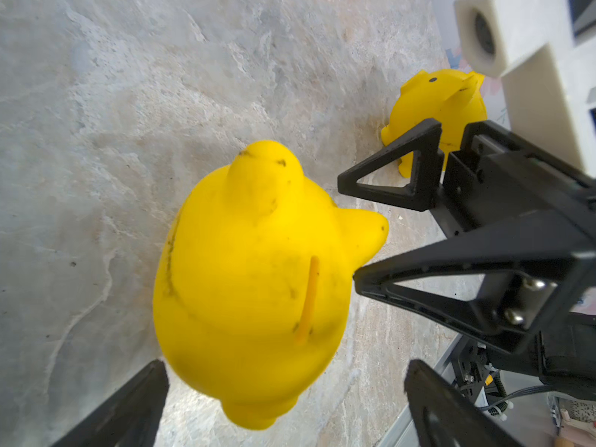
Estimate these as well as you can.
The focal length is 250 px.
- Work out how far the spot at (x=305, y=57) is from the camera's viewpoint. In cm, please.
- Roughly 27.9 cm from the viewpoint.
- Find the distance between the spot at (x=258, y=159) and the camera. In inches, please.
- 3.8 in or so.
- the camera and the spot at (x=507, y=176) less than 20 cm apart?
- Yep.
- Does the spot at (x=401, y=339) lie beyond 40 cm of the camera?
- Nope.
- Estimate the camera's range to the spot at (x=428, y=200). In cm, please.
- The spot at (x=428, y=200) sits about 20.7 cm away.
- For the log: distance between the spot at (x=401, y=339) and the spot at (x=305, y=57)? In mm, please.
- I get 317 mm.
